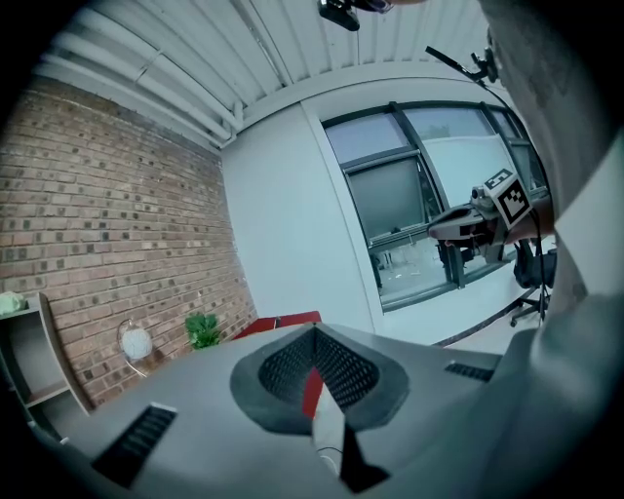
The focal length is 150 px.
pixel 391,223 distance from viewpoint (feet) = 5.2
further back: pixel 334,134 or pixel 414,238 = pixel 334,134
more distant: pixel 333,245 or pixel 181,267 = pixel 333,245
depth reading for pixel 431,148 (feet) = 3.9
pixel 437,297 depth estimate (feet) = 4.1
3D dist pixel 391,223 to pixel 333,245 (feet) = 2.9
